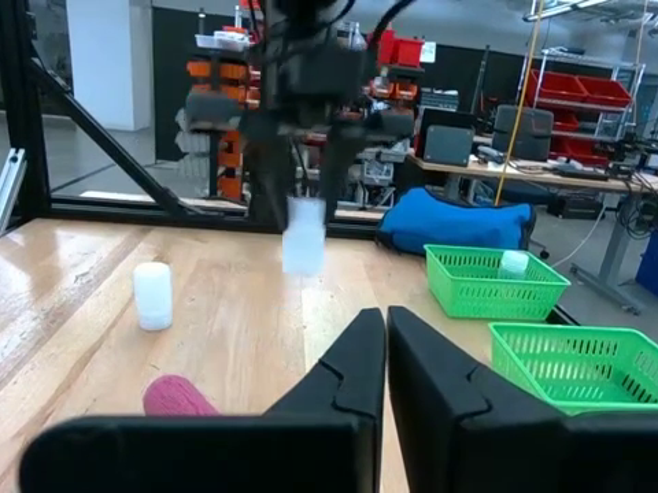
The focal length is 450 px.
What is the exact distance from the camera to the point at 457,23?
13.991 ft

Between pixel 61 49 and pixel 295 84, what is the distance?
522.8 cm

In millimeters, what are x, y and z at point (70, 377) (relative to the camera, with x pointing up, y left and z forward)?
(-107, 211, 364)

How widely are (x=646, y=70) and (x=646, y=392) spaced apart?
542.8cm

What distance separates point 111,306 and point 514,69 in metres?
4.775

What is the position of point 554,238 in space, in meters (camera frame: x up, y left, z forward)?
(0.059, -1.799, 3.470)

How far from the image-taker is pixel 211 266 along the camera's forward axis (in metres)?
0.603

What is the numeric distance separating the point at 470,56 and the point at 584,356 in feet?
14.886

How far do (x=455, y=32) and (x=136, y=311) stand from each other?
4618 millimetres

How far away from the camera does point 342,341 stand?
8.3 centimetres

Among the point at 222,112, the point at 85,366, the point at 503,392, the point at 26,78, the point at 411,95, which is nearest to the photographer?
the point at 503,392

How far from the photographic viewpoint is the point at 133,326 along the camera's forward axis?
1.453ft

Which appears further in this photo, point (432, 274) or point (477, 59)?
point (477, 59)

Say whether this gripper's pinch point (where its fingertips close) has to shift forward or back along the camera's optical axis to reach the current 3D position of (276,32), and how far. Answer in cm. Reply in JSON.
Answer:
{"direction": "forward", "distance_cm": 23.0}

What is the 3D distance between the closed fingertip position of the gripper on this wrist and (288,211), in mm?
252

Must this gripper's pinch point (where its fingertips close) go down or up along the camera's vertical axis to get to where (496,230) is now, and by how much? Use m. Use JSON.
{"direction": "up", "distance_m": 0.042}

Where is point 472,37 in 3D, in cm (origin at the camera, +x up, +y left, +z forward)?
(205.6, -141.1, 430.3)

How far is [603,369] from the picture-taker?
41.1 cm

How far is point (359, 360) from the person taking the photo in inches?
2.92

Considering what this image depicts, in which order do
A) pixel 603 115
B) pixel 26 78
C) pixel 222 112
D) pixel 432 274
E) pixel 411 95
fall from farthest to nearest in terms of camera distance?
pixel 603 115 → pixel 411 95 → pixel 26 78 → pixel 432 274 → pixel 222 112

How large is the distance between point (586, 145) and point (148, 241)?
12.001 feet

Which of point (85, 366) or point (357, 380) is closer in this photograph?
point (357, 380)

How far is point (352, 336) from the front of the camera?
8.6 cm

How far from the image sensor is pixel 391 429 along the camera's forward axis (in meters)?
0.341

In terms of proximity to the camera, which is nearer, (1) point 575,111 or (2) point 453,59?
(1) point 575,111

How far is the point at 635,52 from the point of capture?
440.5 centimetres

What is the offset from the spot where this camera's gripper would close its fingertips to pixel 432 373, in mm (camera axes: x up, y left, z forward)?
(-1, -3, -39)
